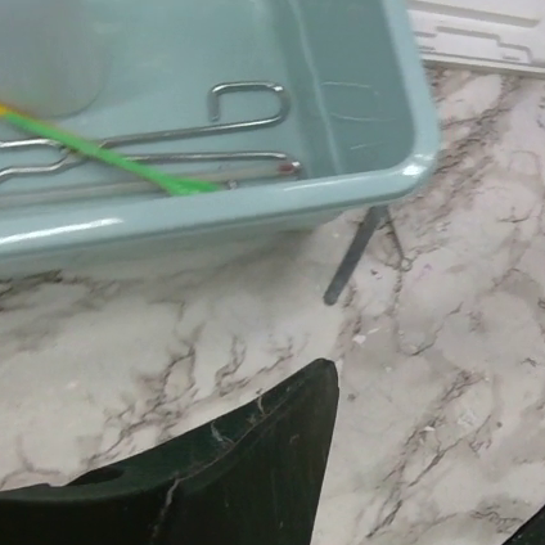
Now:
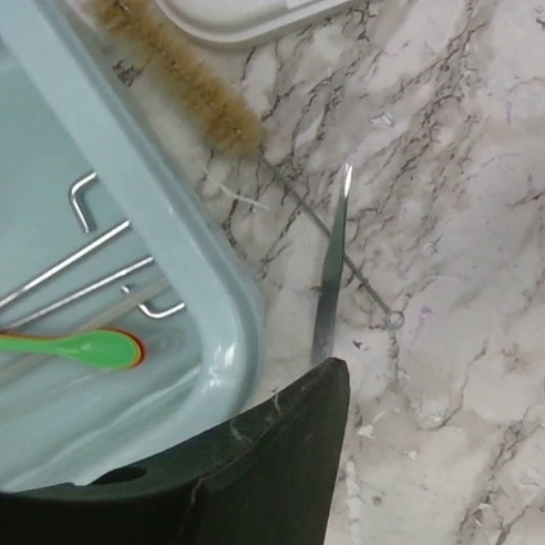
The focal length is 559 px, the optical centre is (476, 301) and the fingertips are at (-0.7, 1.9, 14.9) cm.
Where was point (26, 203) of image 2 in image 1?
[176, 82]
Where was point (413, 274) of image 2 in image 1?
[425, 239]
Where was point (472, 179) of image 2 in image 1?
[478, 194]
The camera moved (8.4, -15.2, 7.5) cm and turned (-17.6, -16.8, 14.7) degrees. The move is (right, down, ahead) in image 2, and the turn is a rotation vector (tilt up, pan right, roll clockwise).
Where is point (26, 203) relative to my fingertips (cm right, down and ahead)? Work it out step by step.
Same point in image 1: (176, 82)
Lens distortion: small
Without the rotation = (176, 82) rotated by (17.6, 16.8, -14.7) degrees = (267, -31)
Disparity in x = 267 - 26 = 241 px
Pixels from centre = 267 - 476 = -209 px
Depth = (focal length * move right - pixels from centre * move ahead) / disparity = (559 * 8.4 - (-209) * 7.5) / 241 = (4695.6 - (-1567.5)) / 241 = 6263.1 / 241 = 26.0 cm
Right of the camera ≈ -21.3 cm
Down from the camera ≈ -4.6 cm
Offset = (right, down, depth) - fingertips = (-21.3, -4.6, 26.0) - (-0.7, 1.9, 14.9) = (-20.6, -6.5, 11.1) cm
If I closed now, would that point be between the fingertips? no
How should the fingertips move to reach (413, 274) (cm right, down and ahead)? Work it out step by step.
Same point in image 1: (425, 239)
Lens distortion: small
Without the rotation = (425, 239) rotated by (17.6, 16.8, -14.7) degrees = (553, 46)
Disparity in y = 46 - 274 = -228 px
Pixels from centre = 46 - 301 = -255 px
Depth = (focal length * move down - pixels from centre * move ahead) / disparity = (559 * (-15.2) - (-255) * 7.5) / (-228) = (-8496.8 - (-1912.5)) / (-228) = -6584.3 / (-228) = 28.9 cm
Right of the camera = (x - centre x) * depth / focal length = (413 - 476) * 28.9 / 559 = -3.3 cm
Down from the camera = (y - centre y) * depth / focal length = (274 - 301) * 28.9 / 559 = -1.4 cm
Offset = (right, down, depth) - fingertips = (-3.3, -1.4, 28.9) - (-0.7, 1.9, 14.9) = (-2.6, -3.3, 14.0) cm
If I closed now, would that point be between the fingertips? no
